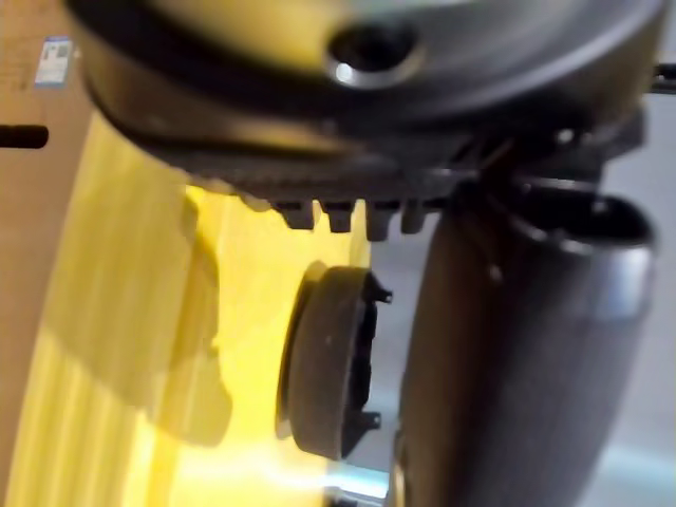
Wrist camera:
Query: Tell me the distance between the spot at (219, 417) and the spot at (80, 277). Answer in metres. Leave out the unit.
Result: 0.073
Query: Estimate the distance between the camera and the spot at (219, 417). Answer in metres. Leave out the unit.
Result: 0.131
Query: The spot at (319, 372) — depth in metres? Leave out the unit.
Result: 0.196
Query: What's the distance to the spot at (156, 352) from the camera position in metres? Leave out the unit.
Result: 0.091
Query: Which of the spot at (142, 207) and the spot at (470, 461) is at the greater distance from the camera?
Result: spot at (142, 207)
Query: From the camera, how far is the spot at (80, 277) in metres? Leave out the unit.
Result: 0.095
